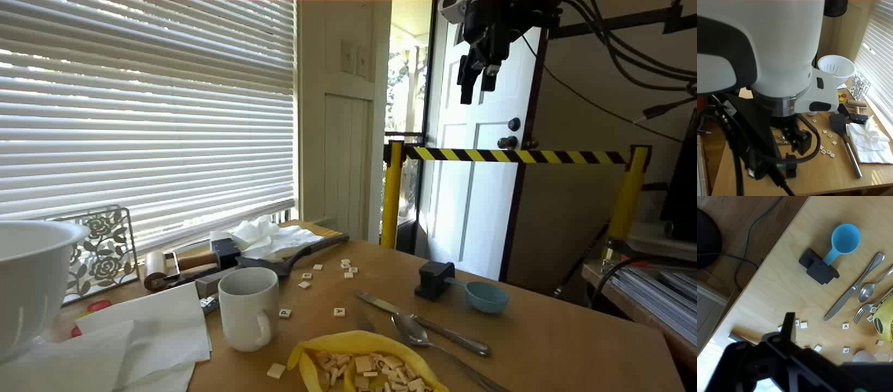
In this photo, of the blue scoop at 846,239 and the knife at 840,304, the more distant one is the knife.
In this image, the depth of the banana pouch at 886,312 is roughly 56.7 cm.
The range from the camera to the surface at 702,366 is 62.9 cm.
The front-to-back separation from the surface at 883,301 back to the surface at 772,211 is 58.4 cm.
